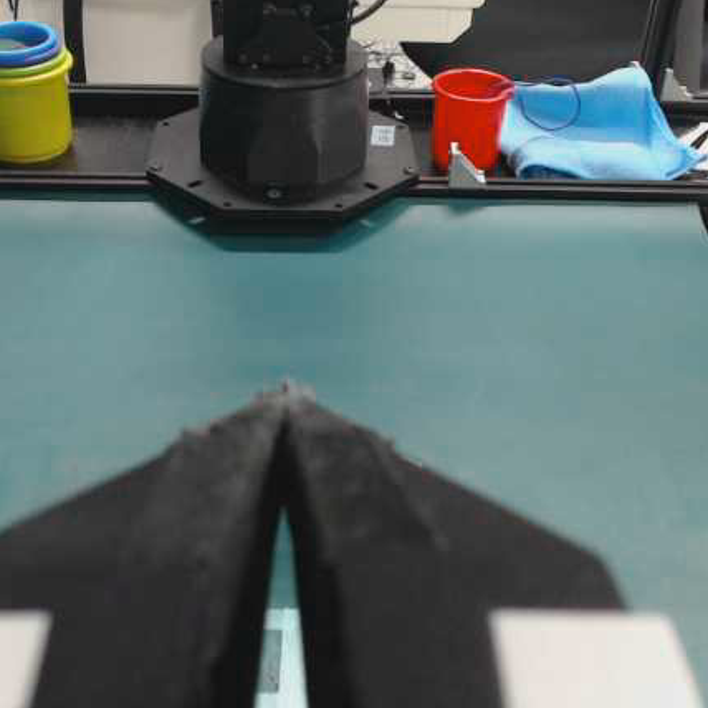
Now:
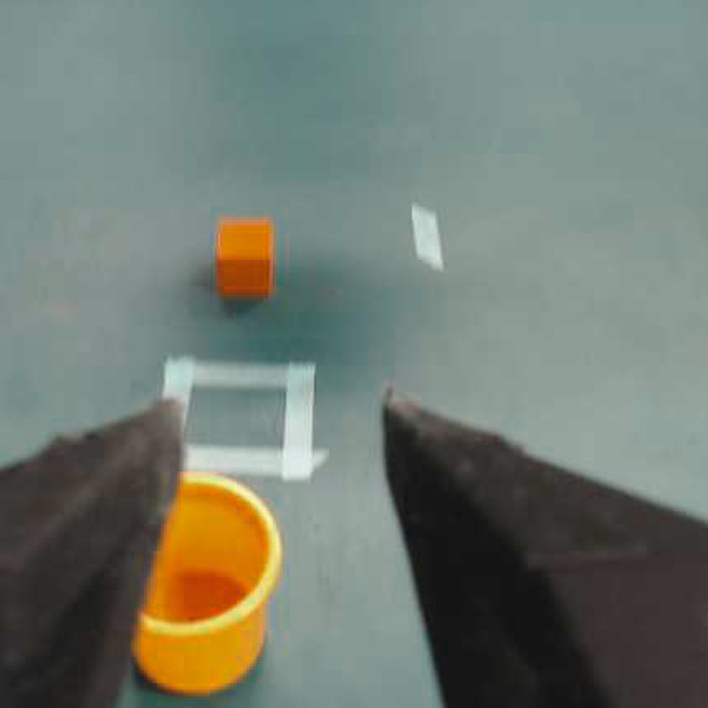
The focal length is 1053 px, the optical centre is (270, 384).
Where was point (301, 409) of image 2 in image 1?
[294, 670]
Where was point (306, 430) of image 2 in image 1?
[299, 691]
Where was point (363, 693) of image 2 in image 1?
out of view
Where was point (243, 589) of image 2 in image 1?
out of view
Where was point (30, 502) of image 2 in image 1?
on the gripper
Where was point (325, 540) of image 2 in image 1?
out of view
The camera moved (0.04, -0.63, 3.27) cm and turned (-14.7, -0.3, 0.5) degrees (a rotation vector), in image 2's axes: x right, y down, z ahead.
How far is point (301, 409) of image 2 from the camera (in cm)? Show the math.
In image 1: (294, 670)
Lens distortion: small
Without the rotation = (294, 670) rotated by (14.7, 0.3, -0.5) degrees = (300, 393)
Parallax in y = 393 - 409 = -16 px
Pixels from centre = 393 - 384 = 9 px
Depth = (focal length * move down - pixels from centre * move ahead) / parallax = (1053 * (-0.63) - 9 * 3.27) / (-16) = (-663.39 - 29.43) / (-16) = -692.82 / (-16) = 43.3 cm
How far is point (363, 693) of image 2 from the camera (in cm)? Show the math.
In image 1: out of view, so can't triangulate
Depth by eye: about 35.3 cm
